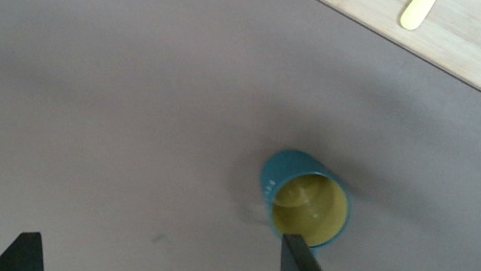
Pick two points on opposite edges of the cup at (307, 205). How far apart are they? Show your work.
Real span ≈ 11.0 cm
Edges: (292, 150), (319, 245)
Apparent span = √((319 - 292)² + (245 - 150)²) = 99 px
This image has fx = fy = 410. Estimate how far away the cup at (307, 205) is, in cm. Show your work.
Depth = focal length · real span / apparent span = 410 · 11.0 / 99 = 45.6 cm
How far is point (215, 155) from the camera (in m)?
0.499
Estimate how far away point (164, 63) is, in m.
0.486
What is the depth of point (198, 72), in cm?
48.5
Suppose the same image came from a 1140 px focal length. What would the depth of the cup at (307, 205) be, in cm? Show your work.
Depth = focal length · real span / apparent span = 1140 · 11.0 / 99 = 126.7 cm
